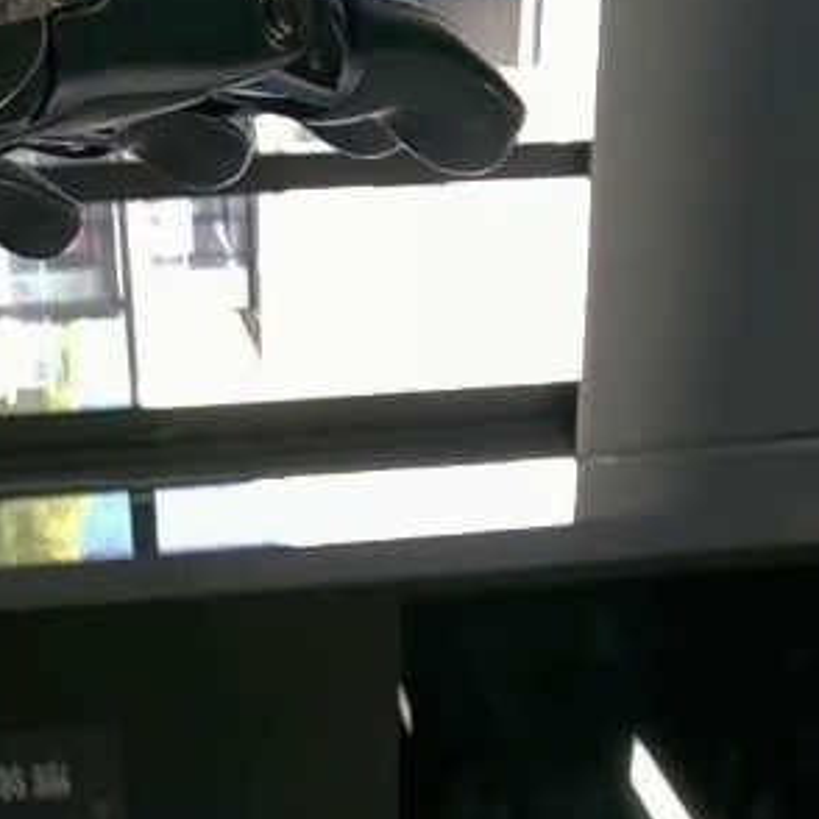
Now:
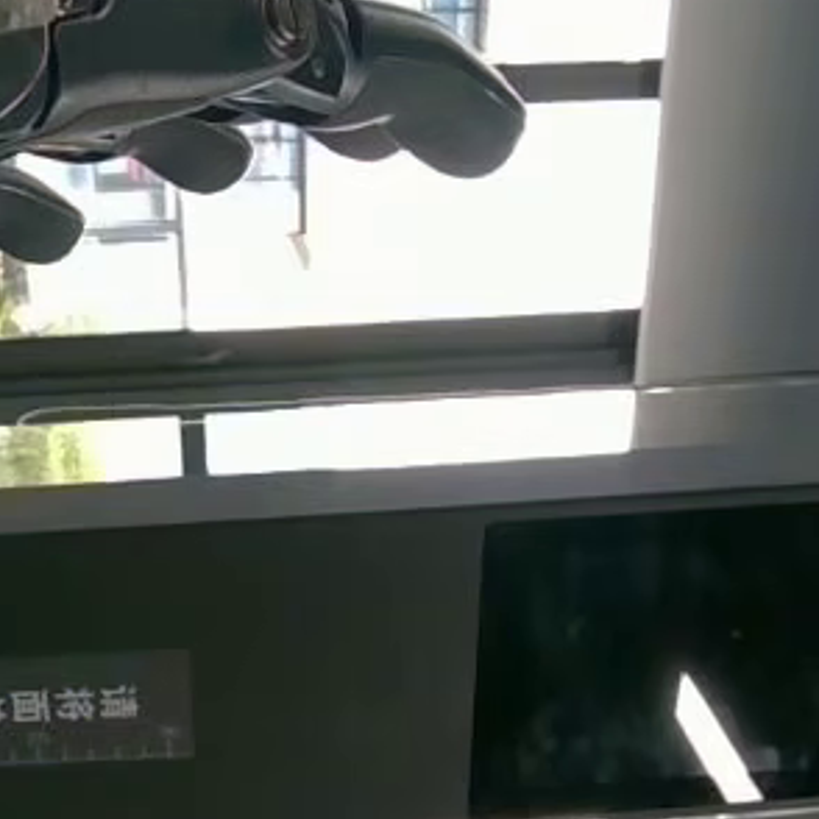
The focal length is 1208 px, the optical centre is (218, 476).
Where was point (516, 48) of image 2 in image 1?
hidden
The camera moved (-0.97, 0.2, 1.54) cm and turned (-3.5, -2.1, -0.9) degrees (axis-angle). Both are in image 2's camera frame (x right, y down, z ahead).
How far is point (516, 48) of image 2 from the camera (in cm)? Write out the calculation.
In image 1: hidden, so can't triangulate
Estimated depth ≈ 259.3 cm
